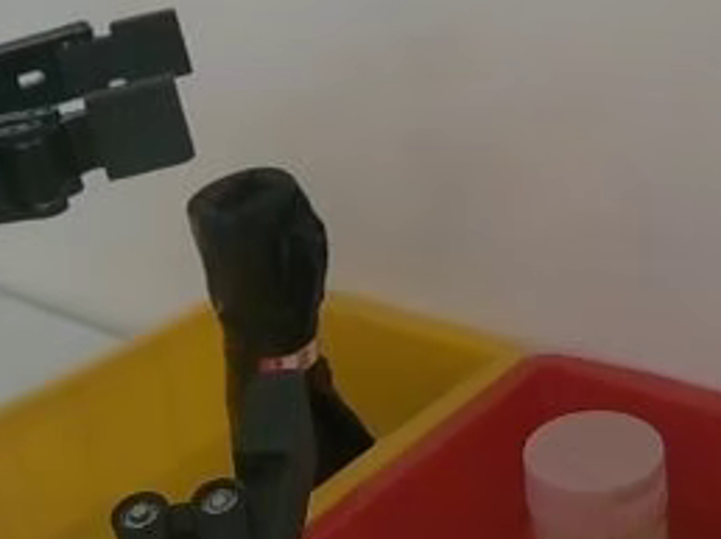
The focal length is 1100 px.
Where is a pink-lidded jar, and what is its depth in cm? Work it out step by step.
Location: (593, 464)
Edges: (531, 518), (665, 513)
Size in pixels = sqrt((665 - 531)^2 + (518 - 513)^2) = 134 px
True size: about 4.6 cm
Distance from the camera = focal length * true size / size in pixels = 1100 * 4.6 / 134 = 37.8 cm
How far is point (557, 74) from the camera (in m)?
0.454
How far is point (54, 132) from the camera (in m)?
0.223
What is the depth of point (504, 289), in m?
0.508
